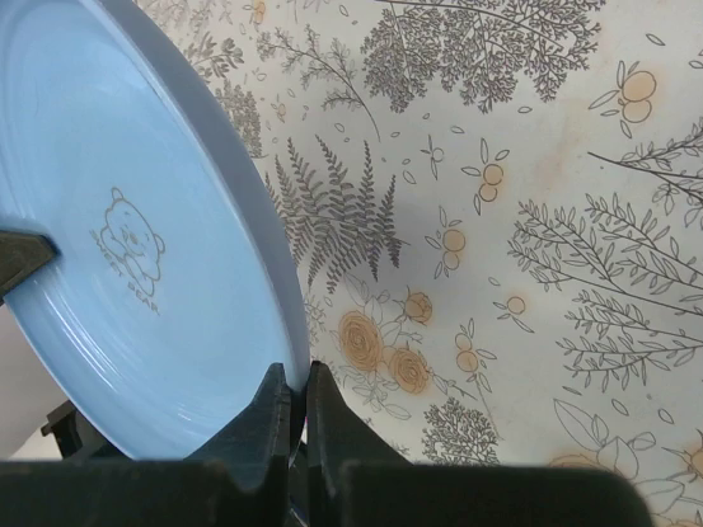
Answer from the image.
Question: Is the painted leafy twig near (473,43) right of the gripper or left of it?
Answer: Right.

Question: I need the approach-axis distance from the fingertips to the painted leafy twig near (473,43). Roughly is fine.
Answer: 14 cm.

